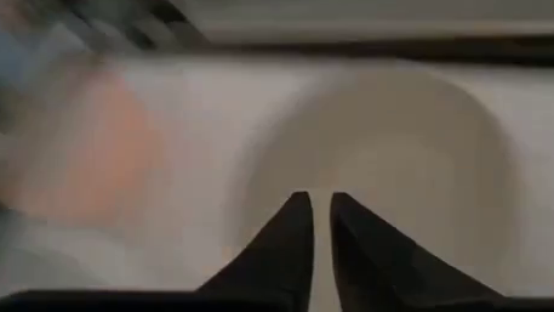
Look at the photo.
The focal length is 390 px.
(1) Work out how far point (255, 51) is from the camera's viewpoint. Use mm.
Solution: Approx. 423 millimeters
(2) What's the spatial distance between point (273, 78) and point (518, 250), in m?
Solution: Approx. 0.255 meters
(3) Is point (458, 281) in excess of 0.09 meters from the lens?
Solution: No
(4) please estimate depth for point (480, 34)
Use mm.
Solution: Approx. 298 millimeters
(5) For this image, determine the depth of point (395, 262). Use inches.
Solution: Approx. 2.6 inches
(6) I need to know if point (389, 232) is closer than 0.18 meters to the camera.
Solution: Yes
